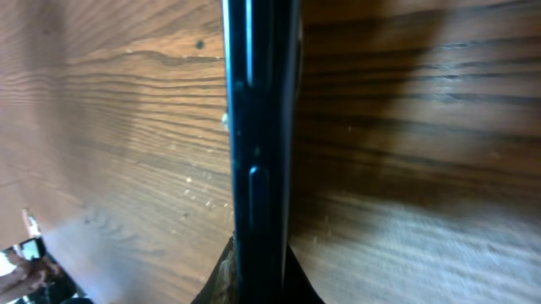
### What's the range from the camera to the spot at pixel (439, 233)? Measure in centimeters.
8.7 cm

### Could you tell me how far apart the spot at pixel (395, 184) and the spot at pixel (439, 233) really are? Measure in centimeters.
2.0 cm

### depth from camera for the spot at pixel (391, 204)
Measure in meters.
0.094 m

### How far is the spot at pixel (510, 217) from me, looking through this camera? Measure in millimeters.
74 mm

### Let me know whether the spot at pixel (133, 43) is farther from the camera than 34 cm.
no

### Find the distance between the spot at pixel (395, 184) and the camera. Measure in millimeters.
91 mm

